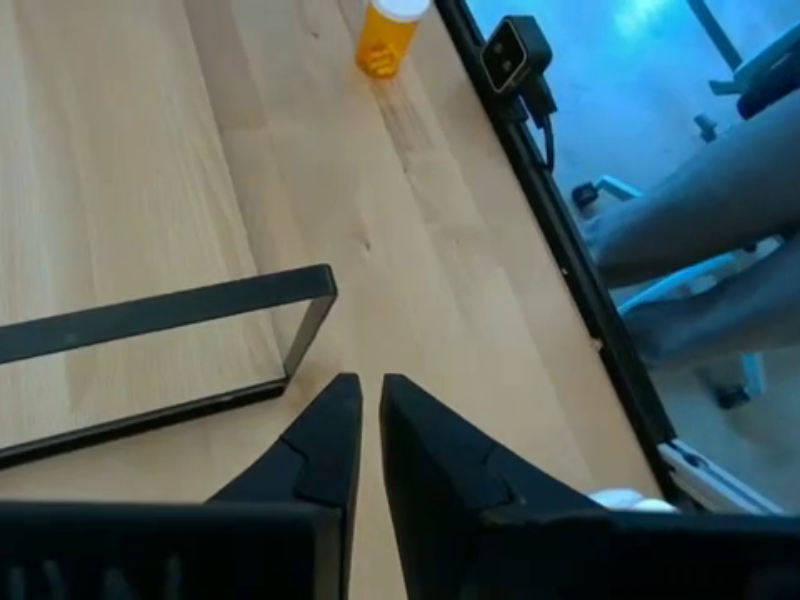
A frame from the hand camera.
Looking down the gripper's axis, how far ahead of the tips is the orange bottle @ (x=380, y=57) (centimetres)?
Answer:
38.1 cm
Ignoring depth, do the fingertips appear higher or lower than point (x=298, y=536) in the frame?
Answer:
higher
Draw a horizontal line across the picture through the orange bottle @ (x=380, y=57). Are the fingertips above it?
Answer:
no
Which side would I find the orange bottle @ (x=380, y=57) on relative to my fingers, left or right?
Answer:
right
